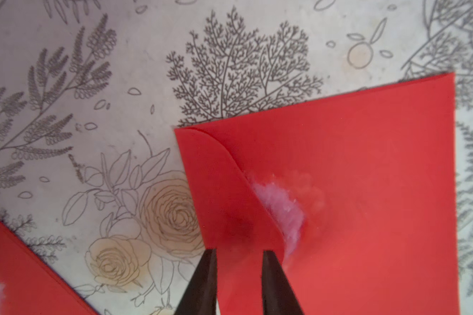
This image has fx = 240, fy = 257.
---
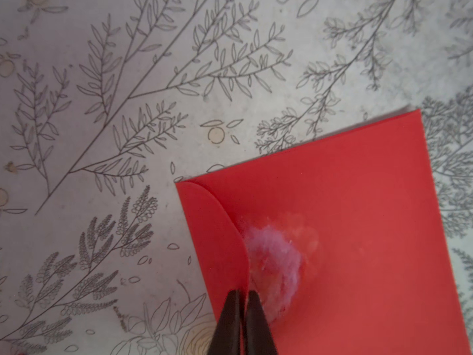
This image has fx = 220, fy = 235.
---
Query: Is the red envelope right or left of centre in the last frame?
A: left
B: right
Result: B
